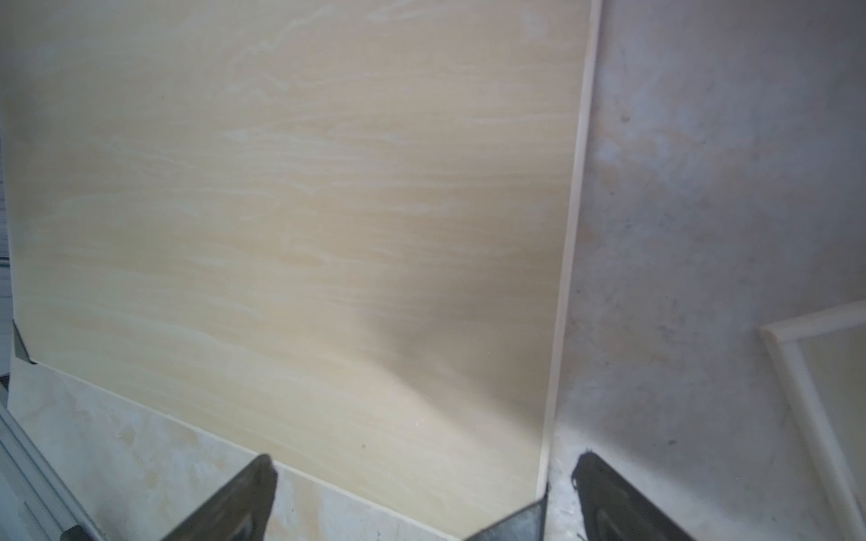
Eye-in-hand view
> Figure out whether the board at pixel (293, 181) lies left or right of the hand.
left
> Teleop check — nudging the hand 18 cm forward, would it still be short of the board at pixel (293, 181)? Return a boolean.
false
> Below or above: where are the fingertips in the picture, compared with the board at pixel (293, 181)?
below
